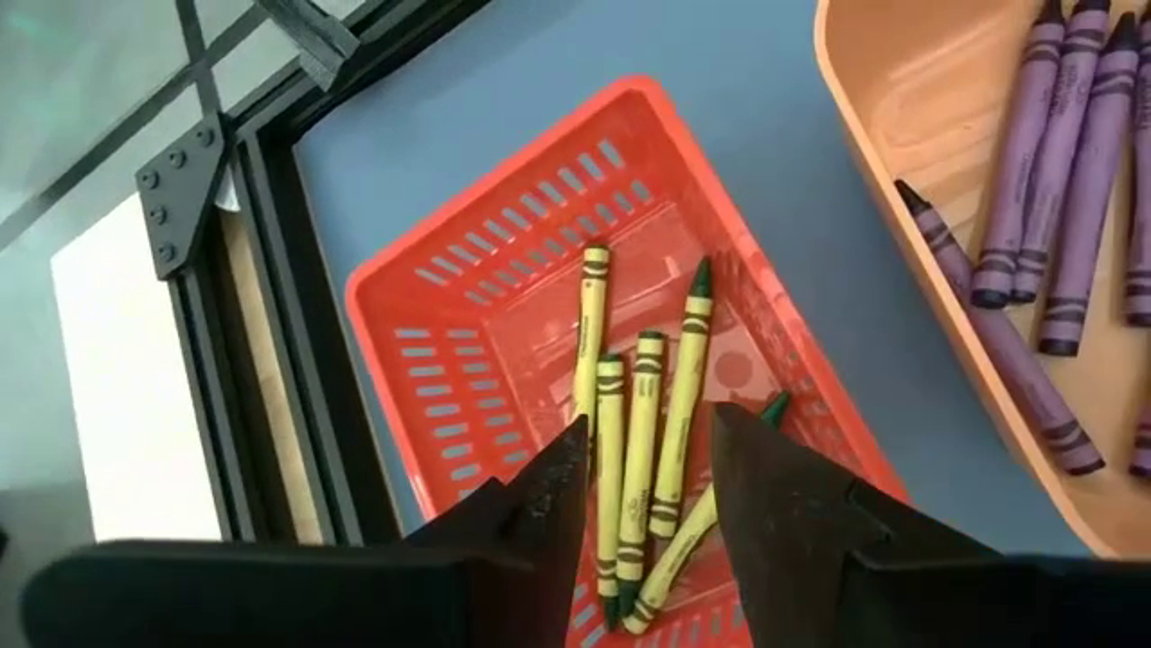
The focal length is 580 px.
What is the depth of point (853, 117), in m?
0.13
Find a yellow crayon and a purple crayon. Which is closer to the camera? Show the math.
Yellow crayon: pixel (696, 308), depth ≈ 18.8 cm
Purple crayon: pixel (1049, 414), depth ≈ 15.2 cm
Compare the depths: 15.2 < 18.8
Closer to the camera: purple crayon
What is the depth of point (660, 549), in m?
0.19
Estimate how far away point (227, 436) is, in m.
0.26
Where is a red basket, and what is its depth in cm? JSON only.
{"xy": [464, 296], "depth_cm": 20.8}
